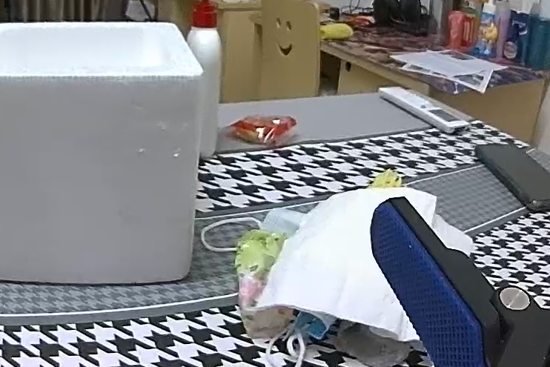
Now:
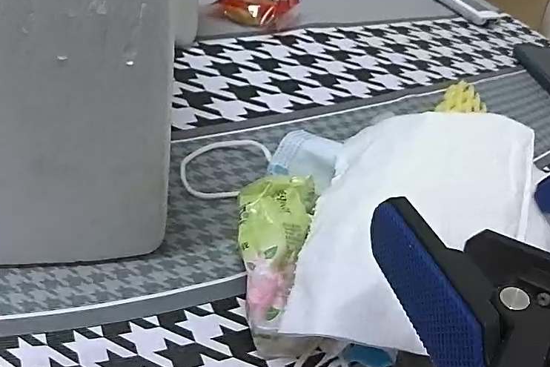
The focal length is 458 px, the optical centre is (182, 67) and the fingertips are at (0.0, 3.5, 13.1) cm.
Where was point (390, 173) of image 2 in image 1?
[330, 224]
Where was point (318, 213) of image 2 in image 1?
[284, 247]
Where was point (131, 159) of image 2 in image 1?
[166, 216]
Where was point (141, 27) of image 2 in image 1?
[176, 138]
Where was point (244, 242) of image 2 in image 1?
[238, 264]
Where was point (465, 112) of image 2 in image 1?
[386, 188]
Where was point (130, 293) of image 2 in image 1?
[167, 301]
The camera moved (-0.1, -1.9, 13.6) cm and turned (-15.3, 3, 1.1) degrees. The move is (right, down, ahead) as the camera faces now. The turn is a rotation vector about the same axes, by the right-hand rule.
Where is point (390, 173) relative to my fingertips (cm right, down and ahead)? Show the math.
Same point in image 1: (330, 224)
Lens distortion: large, but it mostly cancels out here
Corrected for the turn = (330, 224) rotated by (15.3, -3, -1.1) degrees = (299, 92)
Shift in x = 299 - 390 = -91 px
Pixels from centre = 299 - 182 = 117 px
Depth = (focal length * move right - pixels from centre * move ahead) / shift = (458 * (-0.1) - 117 * 13.6) / (-91) = (-45.8 - 1591.2) / (-91) = -1637 / (-91) = 18.0 cm
Right of the camera ≈ 9.0 cm
Down from the camera ≈ 4.6 cm
From the fingertips = (right, down, depth) - fingertips = (9.0, 4.6, 18.0) - (0.0, 3.5, 13.1) = (9.0, 1.1, 4.9) cm
Is that point where the fingertips would close? no
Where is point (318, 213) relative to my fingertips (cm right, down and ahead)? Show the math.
Same point in image 1: (284, 247)
Lens distortion: too large to triangulate
Depth ≈ 17.5 cm
Right of the camera ≈ 5.6 cm
Down from the camera ≈ 6.0 cm
From the fingertips = (right, down, depth) - fingertips = (5.6, 6.0, 17.5) - (0.0, 3.5, 13.1) = (5.6, 2.5, 4.4) cm
Is that point where the fingertips would close? no
